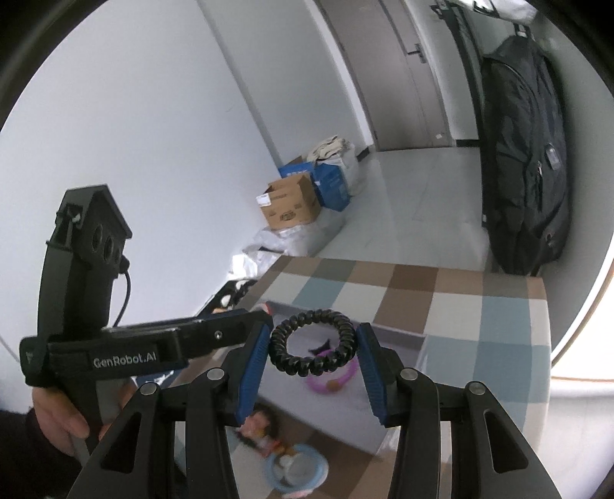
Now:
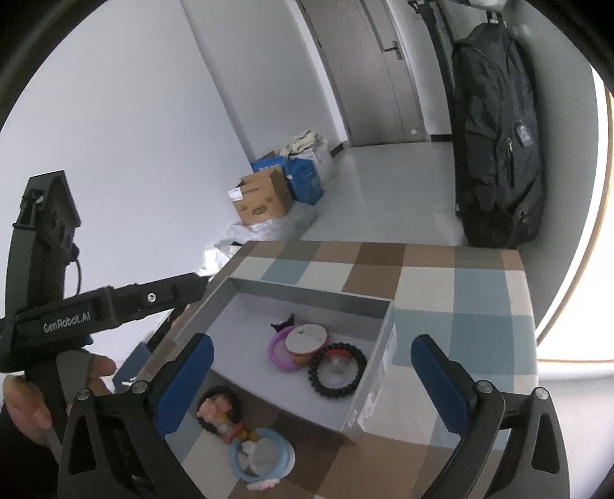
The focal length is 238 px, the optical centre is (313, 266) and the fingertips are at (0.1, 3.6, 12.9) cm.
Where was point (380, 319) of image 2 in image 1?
[415, 351]
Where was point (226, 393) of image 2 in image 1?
[264, 410]
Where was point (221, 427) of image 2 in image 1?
[260, 442]
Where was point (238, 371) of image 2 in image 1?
[276, 392]
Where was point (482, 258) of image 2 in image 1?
[509, 286]
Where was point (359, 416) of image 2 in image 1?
[391, 439]
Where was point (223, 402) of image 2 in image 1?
[261, 419]
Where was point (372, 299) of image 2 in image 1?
[409, 334]
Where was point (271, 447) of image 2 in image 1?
[307, 461]
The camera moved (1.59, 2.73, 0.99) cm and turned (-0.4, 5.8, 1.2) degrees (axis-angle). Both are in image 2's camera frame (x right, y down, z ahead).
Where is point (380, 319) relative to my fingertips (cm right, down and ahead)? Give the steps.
Match in image 1: (415, 351)
Lens distortion: too large to triangulate
Depth by eye ~ 17.8 cm
Right of the camera ~ 5.2 cm
Down from the camera ~ 4.1 cm
Offset = (right, down, depth) - fingertips = (5.2, 4.1, 17.8) - (0.1, 3.6, 12.9) = (5.1, 0.5, 4.9) cm
Would closing now pinch that exact spot? no
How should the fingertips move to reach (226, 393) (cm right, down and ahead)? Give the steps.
Match in image 1: (264, 410)
Lens distortion: too large to triangulate
Depth by eye ~ 19.6 cm
Right of the camera ~ -8.5 cm
Down from the camera ~ 12.3 cm
Offset = (right, down, depth) - fingertips = (-8.5, 12.3, 19.6) - (0.1, 3.6, 12.9) = (-8.6, 8.7, 6.7) cm
Would closing now pinch that exact spot? no
